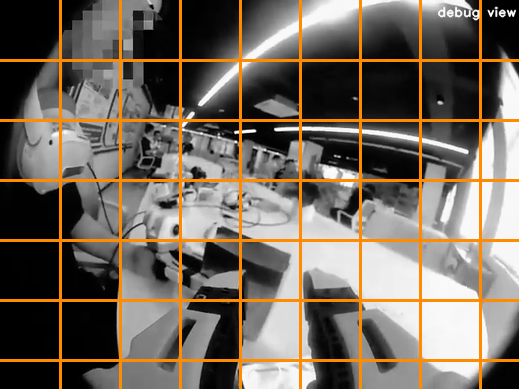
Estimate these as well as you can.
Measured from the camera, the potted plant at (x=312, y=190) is 0.90 metres away.
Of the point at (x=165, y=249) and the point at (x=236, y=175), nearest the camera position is the point at (x=165, y=249).
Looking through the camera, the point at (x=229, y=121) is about 5.13 metres away.
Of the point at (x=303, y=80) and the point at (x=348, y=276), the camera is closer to the point at (x=348, y=276).
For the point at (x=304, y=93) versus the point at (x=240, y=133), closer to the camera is the point at (x=304, y=93).
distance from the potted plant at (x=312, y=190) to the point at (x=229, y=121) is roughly 5.13 metres
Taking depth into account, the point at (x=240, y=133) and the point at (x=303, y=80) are 3.05 metres apart.
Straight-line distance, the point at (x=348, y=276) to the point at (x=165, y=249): 0.54 metres.
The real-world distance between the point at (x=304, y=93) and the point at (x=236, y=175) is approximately 2.70 metres.
